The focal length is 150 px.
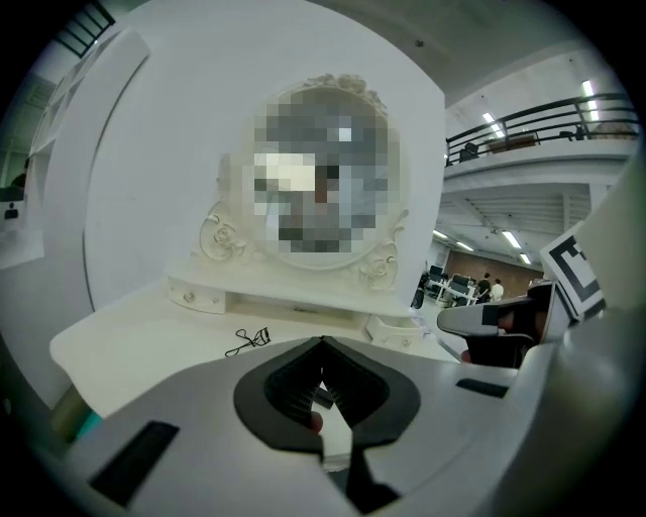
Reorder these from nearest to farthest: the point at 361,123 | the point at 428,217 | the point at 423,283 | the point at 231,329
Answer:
the point at 231,329, the point at 361,123, the point at 428,217, the point at 423,283

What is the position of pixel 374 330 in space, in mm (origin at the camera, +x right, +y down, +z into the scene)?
(143, 188, 377)

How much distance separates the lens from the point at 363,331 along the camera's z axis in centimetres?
43.2

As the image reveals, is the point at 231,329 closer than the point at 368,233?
Yes

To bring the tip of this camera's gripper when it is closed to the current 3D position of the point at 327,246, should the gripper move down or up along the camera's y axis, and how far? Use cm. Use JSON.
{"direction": "up", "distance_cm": 9.6}

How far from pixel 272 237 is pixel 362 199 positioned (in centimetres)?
30.5

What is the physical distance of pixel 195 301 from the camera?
30.6 centimetres

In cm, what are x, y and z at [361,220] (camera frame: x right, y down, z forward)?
(12.8, -12.7, 46.9)

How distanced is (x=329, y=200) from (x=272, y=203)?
174 mm

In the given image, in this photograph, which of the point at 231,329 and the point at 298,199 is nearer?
the point at 231,329

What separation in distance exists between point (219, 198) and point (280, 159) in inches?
8.37

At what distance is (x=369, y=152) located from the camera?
1.448 feet

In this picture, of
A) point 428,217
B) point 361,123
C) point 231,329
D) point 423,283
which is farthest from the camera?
point 423,283

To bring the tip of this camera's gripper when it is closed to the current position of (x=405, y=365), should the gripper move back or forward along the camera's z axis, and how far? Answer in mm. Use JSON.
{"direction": "back", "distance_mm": 46}

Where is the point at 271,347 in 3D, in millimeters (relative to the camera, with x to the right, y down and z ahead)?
(-32, 55, 86)

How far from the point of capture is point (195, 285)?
0.985ft

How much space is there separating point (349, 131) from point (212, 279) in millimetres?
611

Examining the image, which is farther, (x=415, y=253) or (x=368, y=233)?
(x=415, y=253)

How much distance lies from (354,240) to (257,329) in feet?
1.21

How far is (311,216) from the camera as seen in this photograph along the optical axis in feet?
1.48

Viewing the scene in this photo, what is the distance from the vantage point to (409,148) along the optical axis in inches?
17.92

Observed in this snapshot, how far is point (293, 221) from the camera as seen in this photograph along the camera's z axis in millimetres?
445

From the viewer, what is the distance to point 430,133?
46.5cm

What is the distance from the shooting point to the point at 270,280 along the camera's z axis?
43.7cm

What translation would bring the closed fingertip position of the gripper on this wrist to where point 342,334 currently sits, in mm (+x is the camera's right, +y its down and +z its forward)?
(51, 154, 290)

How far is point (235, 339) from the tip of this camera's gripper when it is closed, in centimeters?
27.7

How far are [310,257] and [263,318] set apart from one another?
215 millimetres
